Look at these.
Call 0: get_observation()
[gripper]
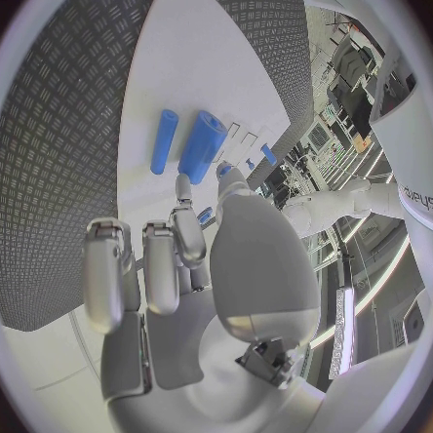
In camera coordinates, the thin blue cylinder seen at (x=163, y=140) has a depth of 3.7 inches.
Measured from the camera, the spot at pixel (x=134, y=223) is 7.0 inches away.
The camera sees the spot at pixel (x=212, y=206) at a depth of 15.5 inches.
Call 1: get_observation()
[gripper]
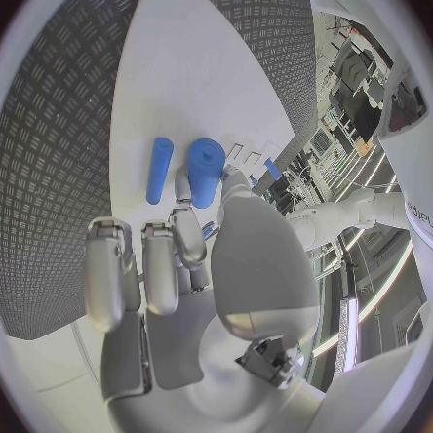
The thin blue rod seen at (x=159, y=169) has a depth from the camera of 3.4 inches.
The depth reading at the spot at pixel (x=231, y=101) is 3.9 inches.
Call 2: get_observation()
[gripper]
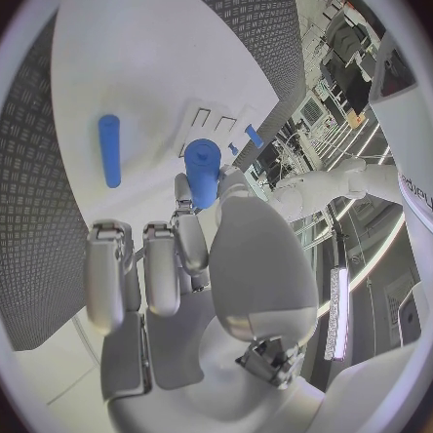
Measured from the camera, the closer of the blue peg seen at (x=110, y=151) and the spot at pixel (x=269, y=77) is the blue peg seen at (x=110, y=151).
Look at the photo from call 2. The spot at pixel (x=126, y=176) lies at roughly 4.5 inches from the camera.
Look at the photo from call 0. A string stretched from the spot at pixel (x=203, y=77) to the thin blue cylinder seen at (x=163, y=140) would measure 2.2 inches.
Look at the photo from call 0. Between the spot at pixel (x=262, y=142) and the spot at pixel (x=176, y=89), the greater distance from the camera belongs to the spot at pixel (x=262, y=142).
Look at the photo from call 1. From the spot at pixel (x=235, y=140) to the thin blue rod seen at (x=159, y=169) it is 3.4 inches.
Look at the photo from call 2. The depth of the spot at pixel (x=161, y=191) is 7.7 inches.
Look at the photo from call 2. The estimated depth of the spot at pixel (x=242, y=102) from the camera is 6.7 inches.
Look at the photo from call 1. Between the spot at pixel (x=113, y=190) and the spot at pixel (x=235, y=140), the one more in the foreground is the spot at pixel (x=113, y=190).
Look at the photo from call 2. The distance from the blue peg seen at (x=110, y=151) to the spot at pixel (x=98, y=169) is 1.2 inches.
